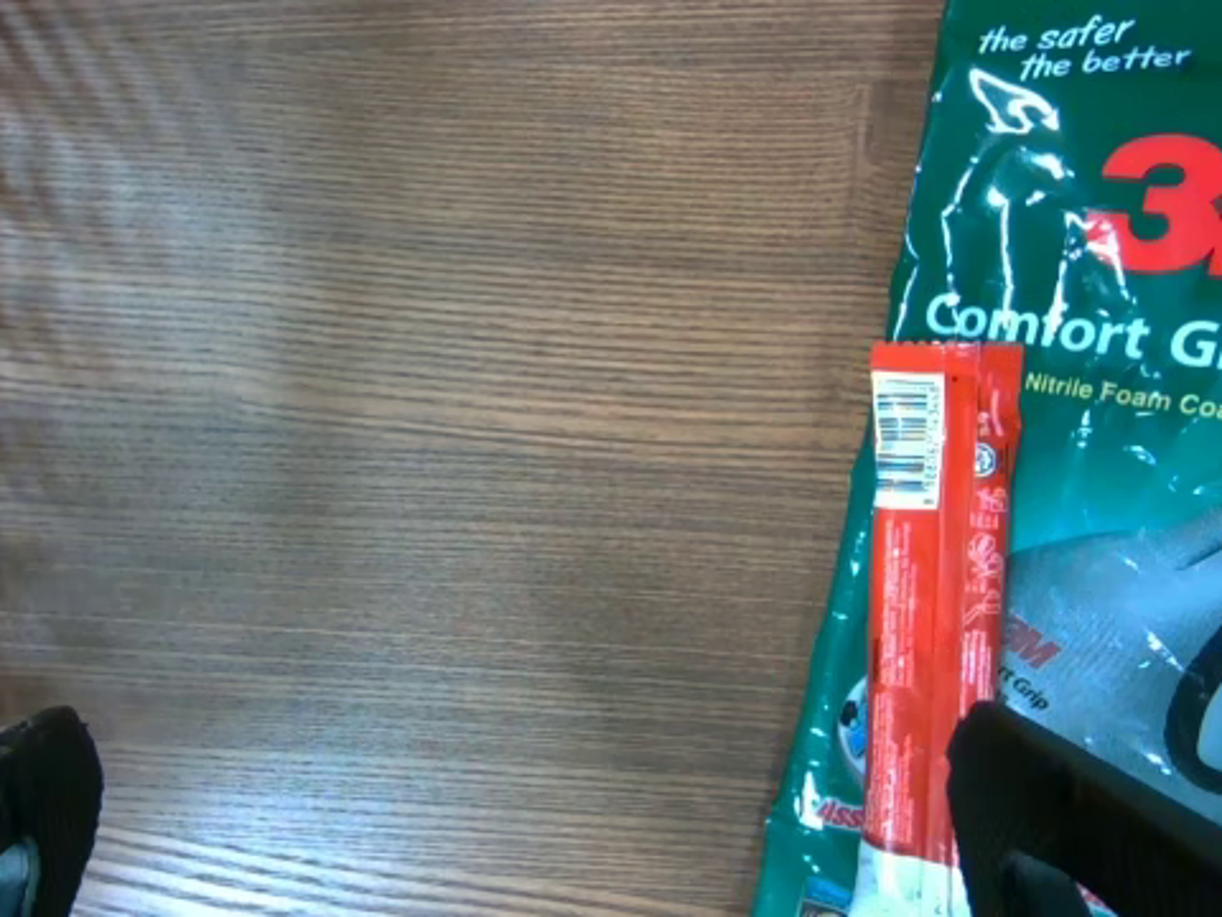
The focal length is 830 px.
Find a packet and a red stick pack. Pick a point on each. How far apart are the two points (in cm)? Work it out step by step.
Packet: at (1123, 220), depth ~ 18.1 cm
Red stick pack: at (943, 383), depth ~ 19.1 cm
Difference in the image plane ~ 5.0 cm
Depth difference = 19.1 - 18.1 = 1.0 cm
Total distance = sqrt(difference in the image plane**2 + depth difference**2) = sqrt(5.0**2 + 1.0**2) = 5.1 cm
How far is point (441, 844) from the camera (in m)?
0.229
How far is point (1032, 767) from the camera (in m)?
0.079
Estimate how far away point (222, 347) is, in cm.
22.6
